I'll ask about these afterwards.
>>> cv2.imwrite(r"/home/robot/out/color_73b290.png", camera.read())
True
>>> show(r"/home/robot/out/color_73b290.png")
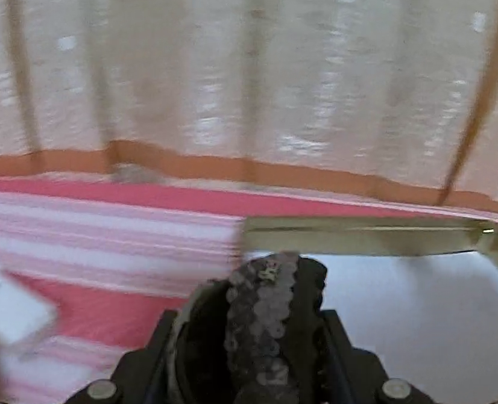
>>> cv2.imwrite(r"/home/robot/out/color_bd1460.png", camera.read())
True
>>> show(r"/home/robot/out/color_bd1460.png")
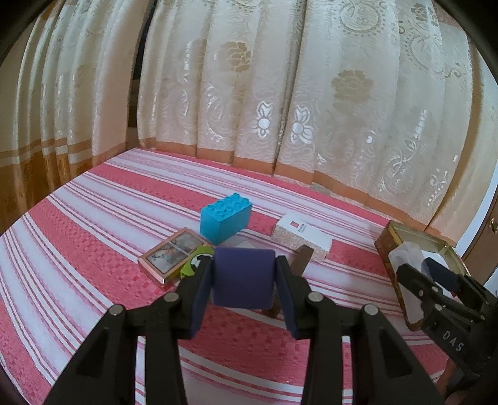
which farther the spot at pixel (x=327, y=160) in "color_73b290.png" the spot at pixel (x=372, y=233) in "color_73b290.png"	The spot at pixel (x=327, y=160) in "color_73b290.png".
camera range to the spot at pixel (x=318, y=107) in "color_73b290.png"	0.38 m.
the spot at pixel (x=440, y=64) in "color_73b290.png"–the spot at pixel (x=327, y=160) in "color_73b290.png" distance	0.18 m.
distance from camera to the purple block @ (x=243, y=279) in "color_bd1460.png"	0.11 m.
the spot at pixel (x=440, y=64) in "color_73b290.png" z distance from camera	0.36 m.
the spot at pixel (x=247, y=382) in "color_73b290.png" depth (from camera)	0.09 m.
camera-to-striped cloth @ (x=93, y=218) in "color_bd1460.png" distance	0.21 m.
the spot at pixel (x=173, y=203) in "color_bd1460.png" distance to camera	0.28 m.
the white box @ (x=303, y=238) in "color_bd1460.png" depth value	0.23 m.
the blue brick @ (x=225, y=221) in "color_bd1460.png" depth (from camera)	0.22 m.
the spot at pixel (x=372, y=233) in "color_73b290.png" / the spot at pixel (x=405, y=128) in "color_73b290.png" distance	0.17 m.
